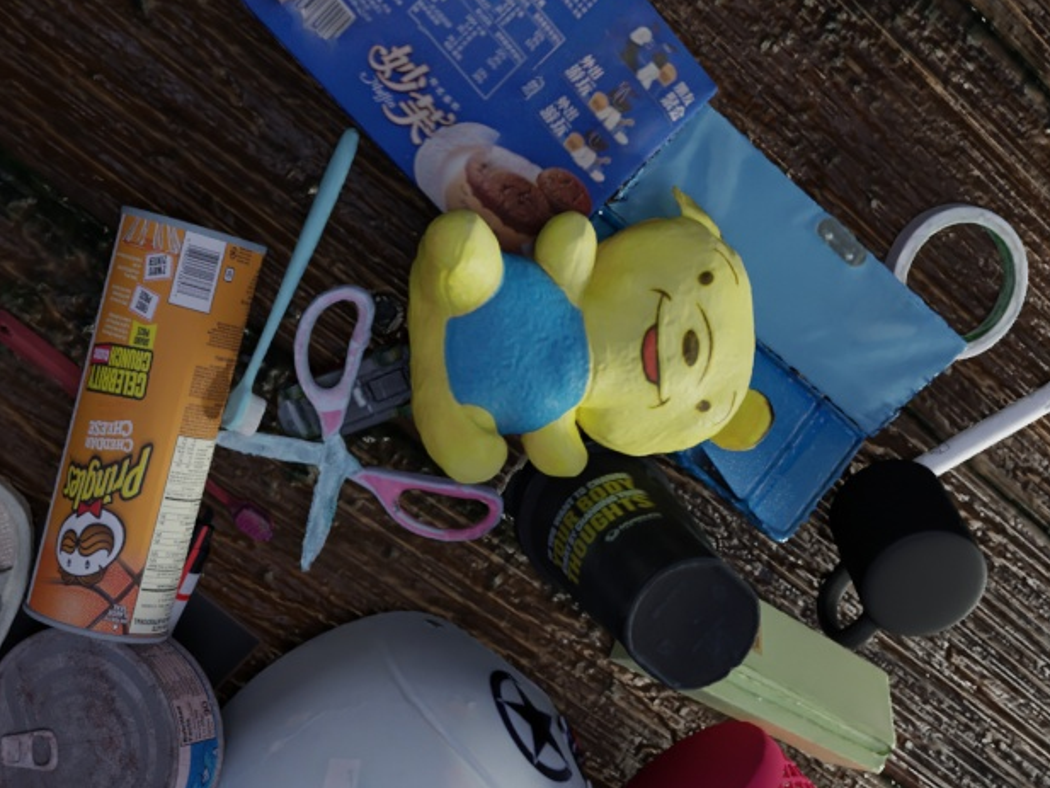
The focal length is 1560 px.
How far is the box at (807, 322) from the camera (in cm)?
92.7
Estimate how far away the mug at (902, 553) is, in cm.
97.7
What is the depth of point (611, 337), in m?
0.782
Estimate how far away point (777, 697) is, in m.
0.958
